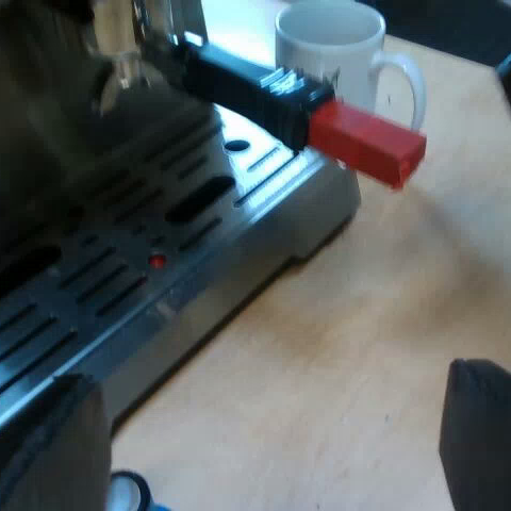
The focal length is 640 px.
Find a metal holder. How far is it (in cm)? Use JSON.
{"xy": [248, 83], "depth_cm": 28.5}
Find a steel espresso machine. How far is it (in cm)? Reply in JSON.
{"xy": [120, 277], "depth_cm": 35.1}
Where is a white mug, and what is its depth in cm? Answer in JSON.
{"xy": [339, 48], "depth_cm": 45.2}
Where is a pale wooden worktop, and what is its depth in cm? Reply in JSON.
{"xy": [418, 319], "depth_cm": 40.1}
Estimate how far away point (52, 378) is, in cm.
30.4
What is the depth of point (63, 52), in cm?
36.6
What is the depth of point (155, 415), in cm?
35.4
